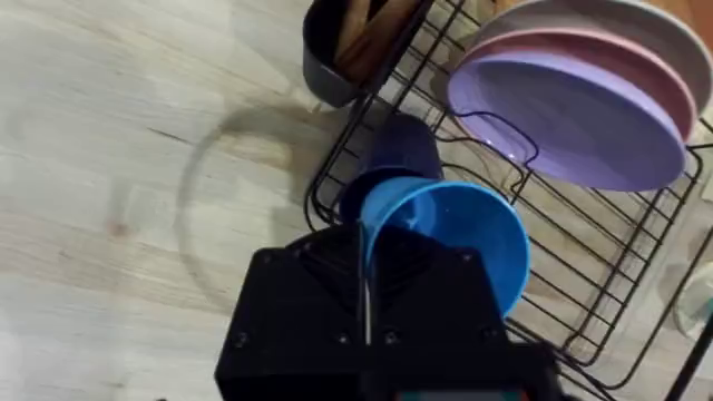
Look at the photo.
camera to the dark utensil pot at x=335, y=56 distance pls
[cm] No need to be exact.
29 centimetres
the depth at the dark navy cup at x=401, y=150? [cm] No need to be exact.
29 centimetres
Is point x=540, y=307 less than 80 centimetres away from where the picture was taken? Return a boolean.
true
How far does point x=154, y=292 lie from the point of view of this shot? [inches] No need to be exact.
13 inches
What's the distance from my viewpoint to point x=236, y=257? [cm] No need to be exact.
35 centimetres
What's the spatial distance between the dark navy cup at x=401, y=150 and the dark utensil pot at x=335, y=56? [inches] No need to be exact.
3 inches
